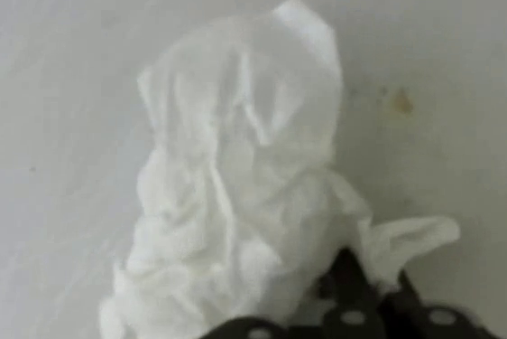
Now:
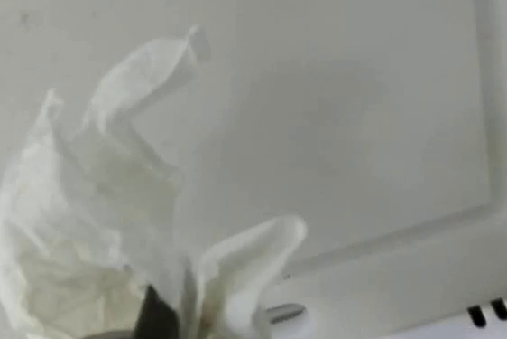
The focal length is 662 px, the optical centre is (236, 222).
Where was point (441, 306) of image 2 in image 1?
out of view
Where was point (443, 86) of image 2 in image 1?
out of view
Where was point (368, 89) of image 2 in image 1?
out of view
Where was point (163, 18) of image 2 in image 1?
out of view
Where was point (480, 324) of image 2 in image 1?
out of view
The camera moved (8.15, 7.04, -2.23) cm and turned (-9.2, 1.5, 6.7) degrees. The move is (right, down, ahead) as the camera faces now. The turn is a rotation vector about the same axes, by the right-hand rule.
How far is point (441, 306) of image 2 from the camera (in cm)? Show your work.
Same point in image 1: out of view, so can't triangulate
Depth ≈ 30.4 cm
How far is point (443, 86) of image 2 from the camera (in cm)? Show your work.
Same point in image 1: out of view, so can't triangulate
Depth ≈ 24.2 cm
